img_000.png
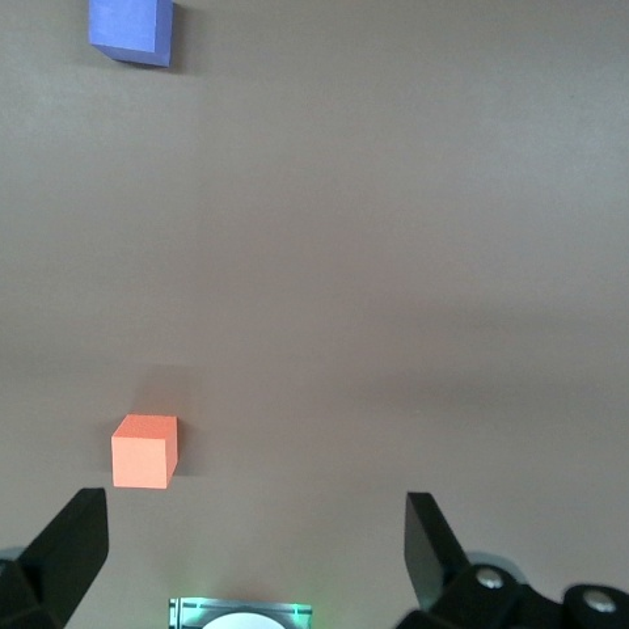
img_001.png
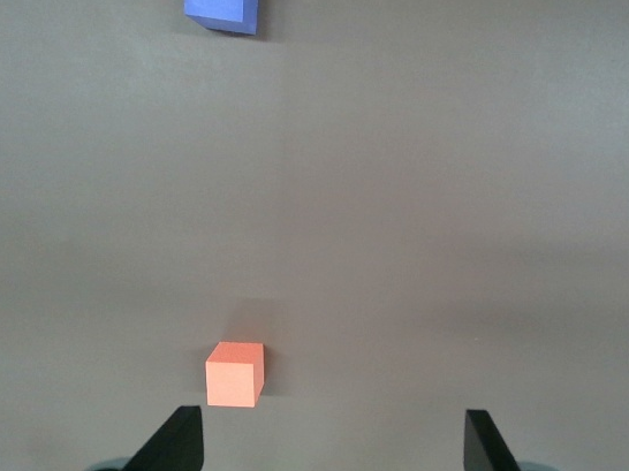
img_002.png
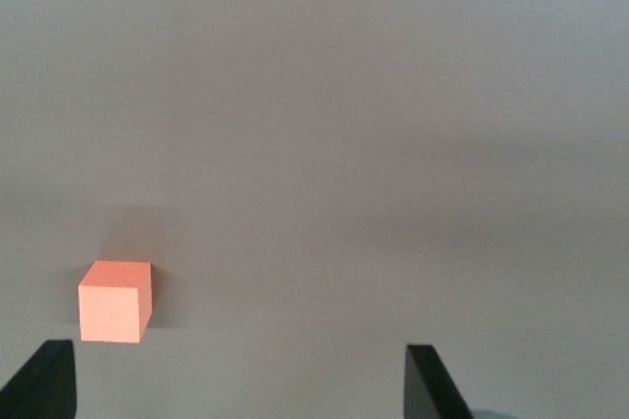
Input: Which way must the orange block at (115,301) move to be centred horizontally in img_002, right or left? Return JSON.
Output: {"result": "right"}
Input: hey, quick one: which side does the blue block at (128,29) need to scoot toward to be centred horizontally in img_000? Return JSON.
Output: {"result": "right"}
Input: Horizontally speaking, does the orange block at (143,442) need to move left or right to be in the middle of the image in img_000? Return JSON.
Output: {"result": "right"}
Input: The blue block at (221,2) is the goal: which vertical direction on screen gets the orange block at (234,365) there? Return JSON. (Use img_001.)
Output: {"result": "up"}
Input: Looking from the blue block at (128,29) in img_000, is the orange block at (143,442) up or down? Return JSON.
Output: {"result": "down"}
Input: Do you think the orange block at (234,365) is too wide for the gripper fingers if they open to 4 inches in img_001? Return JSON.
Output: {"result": false}
